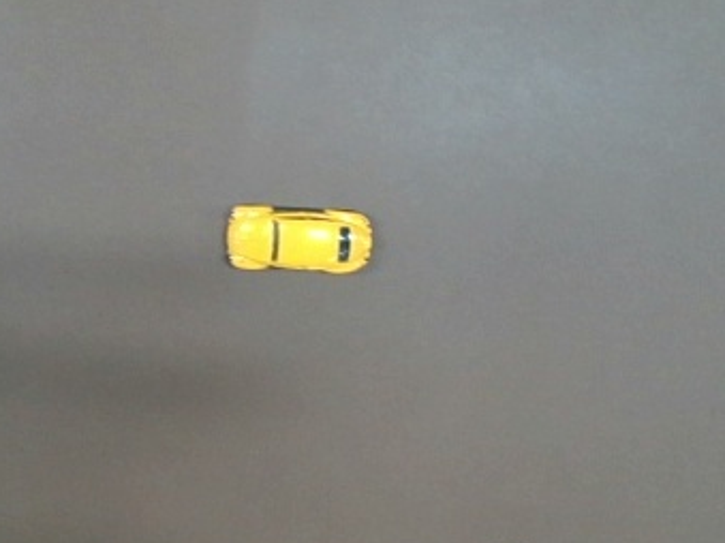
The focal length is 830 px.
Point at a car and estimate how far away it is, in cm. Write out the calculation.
Location: (298, 240)
Edge pixels: (225, 236), (372, 243)
Apparent size = √((372 - 225)² + (243 - 236)²) = 147 px
Real size ≈ 10.6 cm
Distance = focal length · real size / apparent size = 830 · 10.6 / 147 = 59.9 cm
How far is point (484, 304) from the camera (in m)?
0.625
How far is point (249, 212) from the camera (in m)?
0.596
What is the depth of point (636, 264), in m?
0.617
